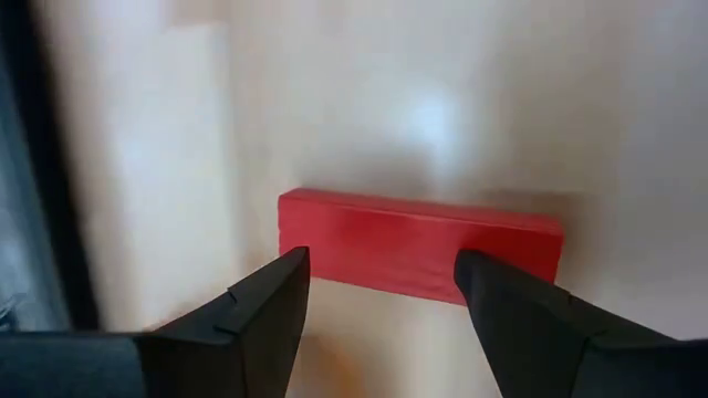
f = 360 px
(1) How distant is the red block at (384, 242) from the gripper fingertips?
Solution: 1.1 cm.
